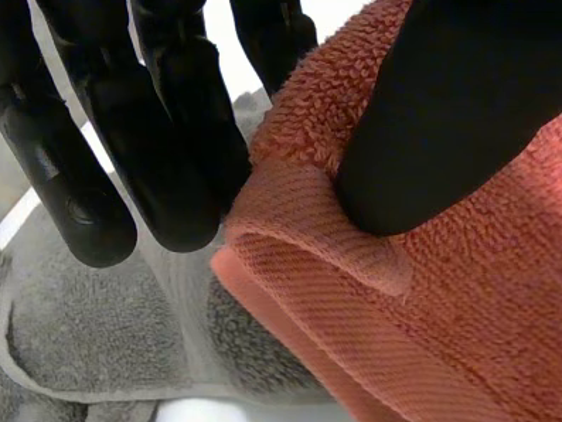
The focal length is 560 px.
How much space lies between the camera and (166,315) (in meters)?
0.239

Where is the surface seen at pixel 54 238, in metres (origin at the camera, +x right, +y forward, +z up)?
(-0.117, 0.280, -0.014)

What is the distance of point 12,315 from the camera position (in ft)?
0.859

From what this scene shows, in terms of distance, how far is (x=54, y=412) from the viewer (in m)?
0.237

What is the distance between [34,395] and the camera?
0.808 ft

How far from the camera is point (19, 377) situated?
0.811ft

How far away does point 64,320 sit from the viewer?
9.91 inches

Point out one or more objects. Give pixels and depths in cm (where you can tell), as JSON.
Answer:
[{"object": "orange towel", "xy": [530, 339]}, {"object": "grey towel", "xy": [36, 395], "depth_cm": 24.6}]

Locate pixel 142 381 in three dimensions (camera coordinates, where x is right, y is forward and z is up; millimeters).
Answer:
(-61, 236, -75)

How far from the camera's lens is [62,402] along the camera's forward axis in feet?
0.786

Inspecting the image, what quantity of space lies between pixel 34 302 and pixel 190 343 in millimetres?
89

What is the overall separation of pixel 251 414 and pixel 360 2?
0.847 feet

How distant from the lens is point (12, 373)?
0.248m

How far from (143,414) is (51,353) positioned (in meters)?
0.054
